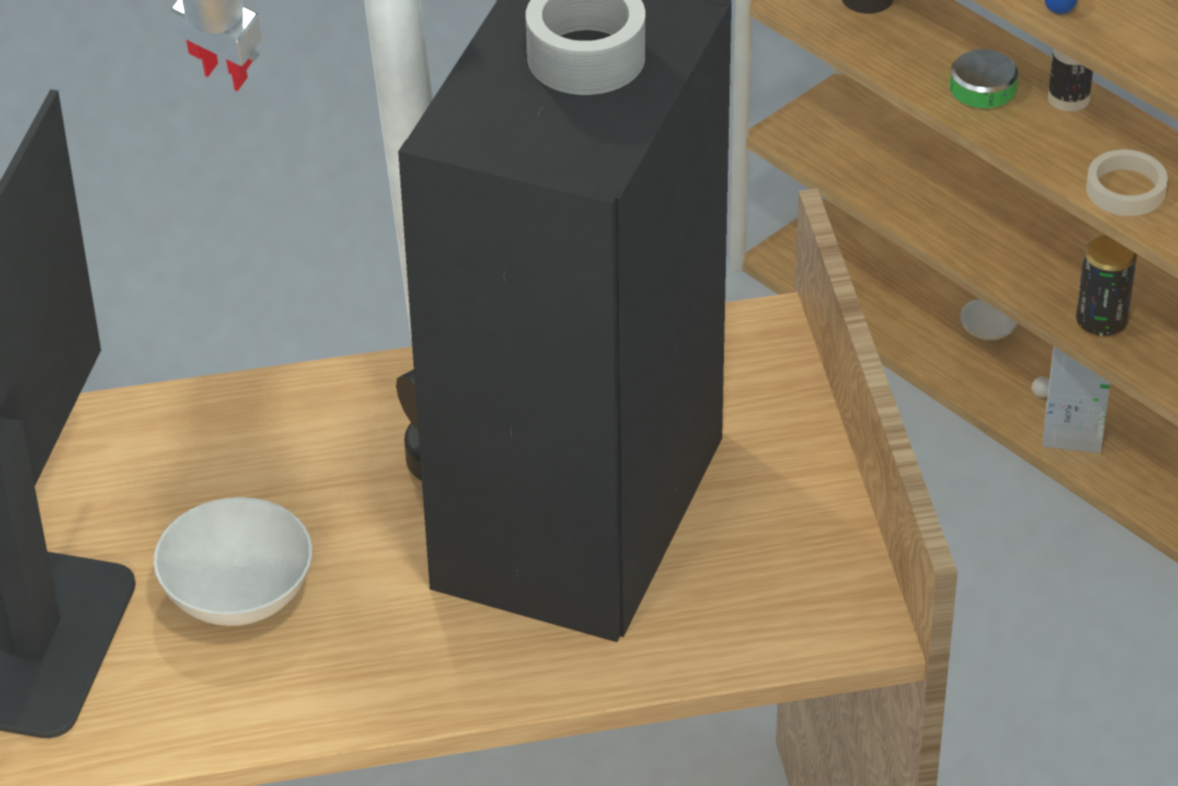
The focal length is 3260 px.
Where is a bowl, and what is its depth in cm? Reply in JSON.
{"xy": [233, 560], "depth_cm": 319.5}
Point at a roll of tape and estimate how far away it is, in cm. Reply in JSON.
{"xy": [590, 57], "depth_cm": 280.0}
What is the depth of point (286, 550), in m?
3.181
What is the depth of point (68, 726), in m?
3.046
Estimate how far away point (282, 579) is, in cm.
317.2
